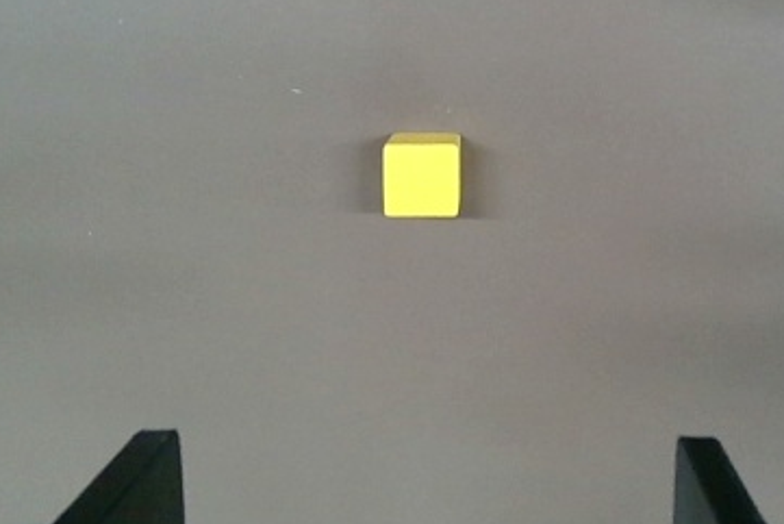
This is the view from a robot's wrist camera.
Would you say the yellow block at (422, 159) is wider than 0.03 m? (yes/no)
yes

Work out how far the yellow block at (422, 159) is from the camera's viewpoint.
0.554 m

